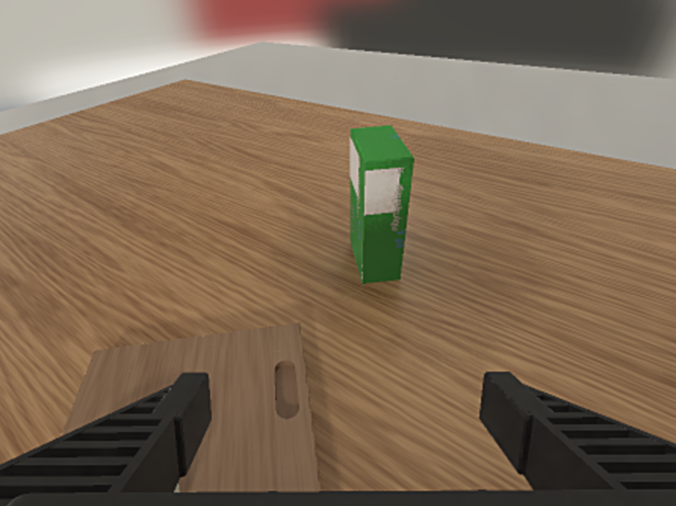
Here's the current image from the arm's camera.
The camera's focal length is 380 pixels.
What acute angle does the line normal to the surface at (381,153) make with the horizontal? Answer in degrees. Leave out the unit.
88
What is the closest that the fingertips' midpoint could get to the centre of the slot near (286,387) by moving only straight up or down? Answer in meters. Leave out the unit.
0.044
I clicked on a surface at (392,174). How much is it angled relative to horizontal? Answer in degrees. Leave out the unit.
90
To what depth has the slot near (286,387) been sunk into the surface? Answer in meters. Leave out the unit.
0.004
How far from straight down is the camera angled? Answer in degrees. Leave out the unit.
52
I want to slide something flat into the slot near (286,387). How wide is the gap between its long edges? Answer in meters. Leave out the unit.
0.011
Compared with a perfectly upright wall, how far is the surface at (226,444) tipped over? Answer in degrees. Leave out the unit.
90
